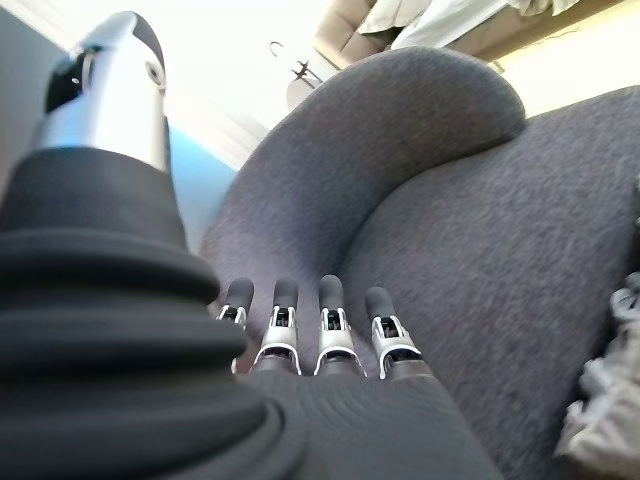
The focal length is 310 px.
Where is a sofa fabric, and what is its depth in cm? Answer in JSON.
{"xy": [410, 182], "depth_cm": 81.5}
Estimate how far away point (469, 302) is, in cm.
45.4
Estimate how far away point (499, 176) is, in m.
0.56
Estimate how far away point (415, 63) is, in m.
0.65
